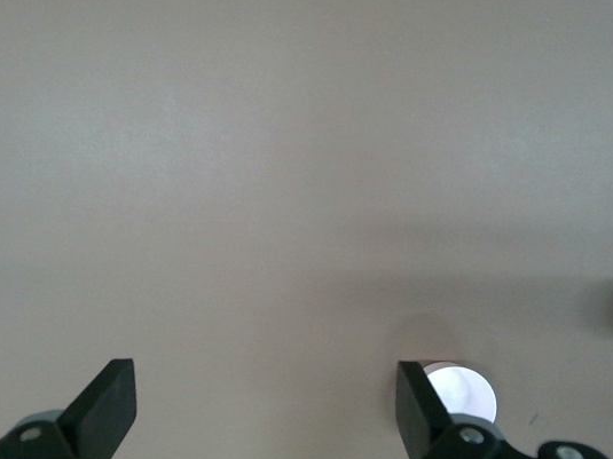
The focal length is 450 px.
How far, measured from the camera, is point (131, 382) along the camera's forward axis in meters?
0.150

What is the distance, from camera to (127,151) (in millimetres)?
595

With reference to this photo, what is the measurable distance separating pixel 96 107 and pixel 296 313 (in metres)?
0.393

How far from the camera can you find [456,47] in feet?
1.963

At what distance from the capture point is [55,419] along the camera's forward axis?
0.118 meters

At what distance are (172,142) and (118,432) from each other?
50.7 centimetres

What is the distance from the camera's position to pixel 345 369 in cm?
63.6

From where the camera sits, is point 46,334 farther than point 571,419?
No

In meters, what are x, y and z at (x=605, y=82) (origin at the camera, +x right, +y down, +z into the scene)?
(0.409, -0.201, 0.610)

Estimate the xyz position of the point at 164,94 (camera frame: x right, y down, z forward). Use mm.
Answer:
(-192, -183, 589)

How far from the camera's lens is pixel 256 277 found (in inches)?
24.36

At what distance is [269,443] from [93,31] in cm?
62.4

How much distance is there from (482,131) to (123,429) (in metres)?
0.592

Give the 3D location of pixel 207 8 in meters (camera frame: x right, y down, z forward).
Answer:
(-0.132, -0.296, 0.581)

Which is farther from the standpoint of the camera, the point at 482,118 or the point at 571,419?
the point at 571,419

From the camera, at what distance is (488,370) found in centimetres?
64.5

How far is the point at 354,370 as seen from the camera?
63.7cm

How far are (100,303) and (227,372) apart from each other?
0.667 ft

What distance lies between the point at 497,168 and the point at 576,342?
27.7cm

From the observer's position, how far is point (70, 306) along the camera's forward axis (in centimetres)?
61.3

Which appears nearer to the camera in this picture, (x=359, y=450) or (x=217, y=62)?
(x=217, y=62)
